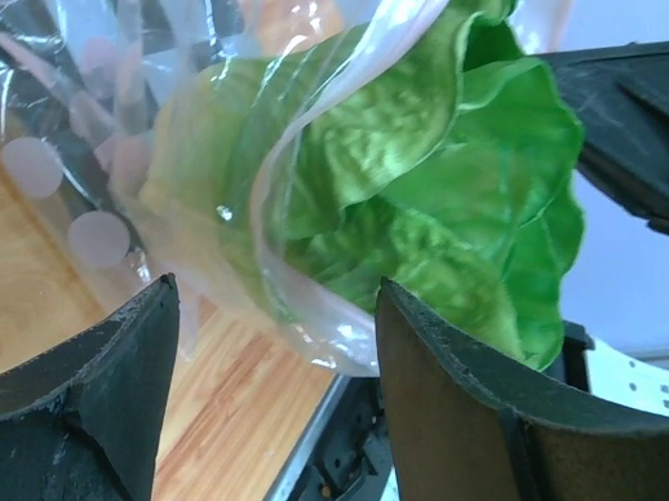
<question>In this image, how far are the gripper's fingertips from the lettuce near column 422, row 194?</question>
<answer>4.6 centimetres</answer>
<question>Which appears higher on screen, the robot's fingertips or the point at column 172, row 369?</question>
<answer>the robot's fingertips</answer>
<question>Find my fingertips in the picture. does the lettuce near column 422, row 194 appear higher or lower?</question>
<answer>higher</answer>
